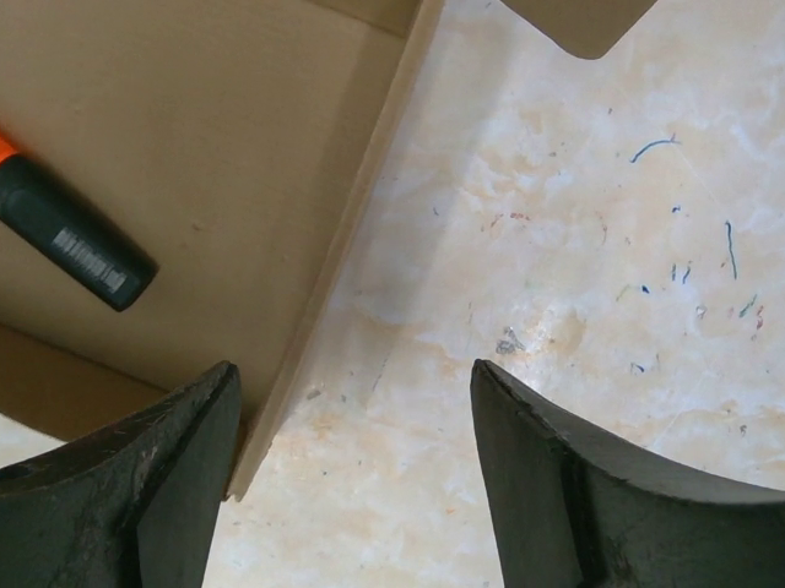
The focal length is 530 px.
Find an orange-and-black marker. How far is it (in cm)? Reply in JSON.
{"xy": [16, 190], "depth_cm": 21.2}
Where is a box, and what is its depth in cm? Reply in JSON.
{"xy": [207, 109], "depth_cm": 22.2}
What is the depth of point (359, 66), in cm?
21.8
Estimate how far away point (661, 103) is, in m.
0.21
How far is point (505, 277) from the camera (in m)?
0.23
